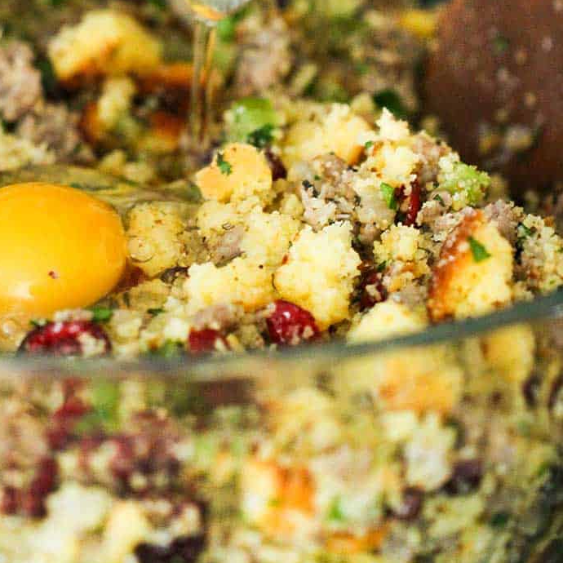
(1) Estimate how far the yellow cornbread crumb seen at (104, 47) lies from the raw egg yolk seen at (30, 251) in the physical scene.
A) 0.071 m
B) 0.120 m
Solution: B)
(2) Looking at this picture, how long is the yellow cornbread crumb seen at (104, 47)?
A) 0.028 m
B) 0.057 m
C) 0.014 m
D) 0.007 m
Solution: A)
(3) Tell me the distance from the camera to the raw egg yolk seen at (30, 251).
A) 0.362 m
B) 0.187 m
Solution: A)
